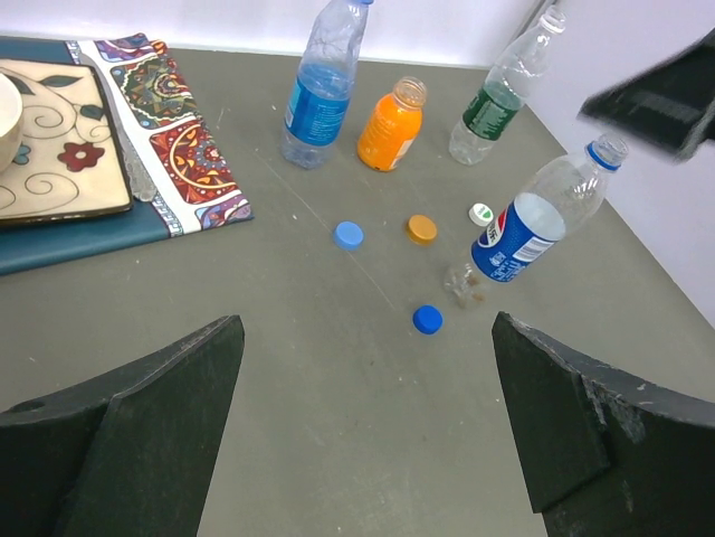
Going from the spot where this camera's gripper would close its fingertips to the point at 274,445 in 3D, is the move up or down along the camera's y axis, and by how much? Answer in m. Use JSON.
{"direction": "down", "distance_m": 0.124}

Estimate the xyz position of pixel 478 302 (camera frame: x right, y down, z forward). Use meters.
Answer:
(0.138, 0.040, 0.521)

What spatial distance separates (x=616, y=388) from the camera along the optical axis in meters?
0.084

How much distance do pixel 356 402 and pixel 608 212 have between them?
60.1cm

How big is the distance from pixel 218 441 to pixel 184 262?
12.53 inches

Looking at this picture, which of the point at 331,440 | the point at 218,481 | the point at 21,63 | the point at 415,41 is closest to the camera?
the point at 218,481

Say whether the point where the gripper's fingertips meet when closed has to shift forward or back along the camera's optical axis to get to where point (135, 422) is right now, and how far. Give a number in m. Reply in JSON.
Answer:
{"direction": "back", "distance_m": 0.067}

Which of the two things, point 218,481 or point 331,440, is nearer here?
point 218,481

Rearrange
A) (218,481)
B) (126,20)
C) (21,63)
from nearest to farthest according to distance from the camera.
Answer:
(218,481) → (21,63) → (126,20)

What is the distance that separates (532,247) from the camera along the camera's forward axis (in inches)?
16.20

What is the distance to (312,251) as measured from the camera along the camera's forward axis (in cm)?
47.4

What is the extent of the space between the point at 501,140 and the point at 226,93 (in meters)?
0.458

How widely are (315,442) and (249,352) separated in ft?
0.316

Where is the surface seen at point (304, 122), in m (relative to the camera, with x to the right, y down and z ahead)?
(-0.065, -0.161, 0.479)

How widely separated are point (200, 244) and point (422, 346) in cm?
24.8

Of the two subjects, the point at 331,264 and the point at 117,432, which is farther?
the point at 331,264

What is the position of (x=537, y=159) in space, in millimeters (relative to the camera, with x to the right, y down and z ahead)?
(308, -193, 765)

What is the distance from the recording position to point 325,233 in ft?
1.625

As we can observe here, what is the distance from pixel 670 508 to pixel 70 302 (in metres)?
0.409

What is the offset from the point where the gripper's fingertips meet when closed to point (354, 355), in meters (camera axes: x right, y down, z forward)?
(-0.009, 0.064, 0.275)

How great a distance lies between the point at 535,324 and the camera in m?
0.536

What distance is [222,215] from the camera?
0.447m

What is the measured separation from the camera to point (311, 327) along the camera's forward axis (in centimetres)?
42.4

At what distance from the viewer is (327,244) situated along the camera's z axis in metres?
0.487

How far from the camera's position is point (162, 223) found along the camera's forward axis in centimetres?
41.6

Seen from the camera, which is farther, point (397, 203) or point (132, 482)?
point (397, 203)

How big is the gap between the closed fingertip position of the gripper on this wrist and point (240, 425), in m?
0.251
